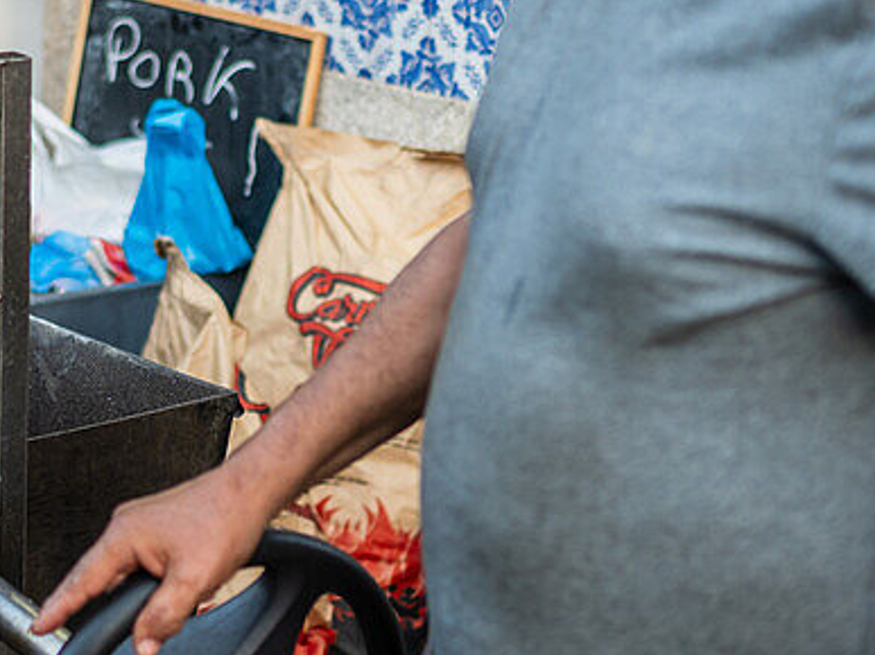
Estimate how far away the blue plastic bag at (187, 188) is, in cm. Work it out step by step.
Opposite edges: (156, 100), (221, 274)
Real span ≈ 39.2 cm
Apparent span = √((221 − 156)² + (274 − 100)²) = 186 px
Focal length ≈ 1950 px
Depth = focal length × real span ÷ apparent span = 1950 × 39.2 ÷ 186 = 411.0 cm
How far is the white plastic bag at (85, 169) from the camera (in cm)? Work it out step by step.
Opposite edges: (37, 99), (37, 239)
Real span ≈ 32.0 cm
Apparent span = 239 − 99 = 140 px
Depth = focal length × real span ÷ apparent span = 1950 × 32.0 ÷ 140 = 445.7 cm
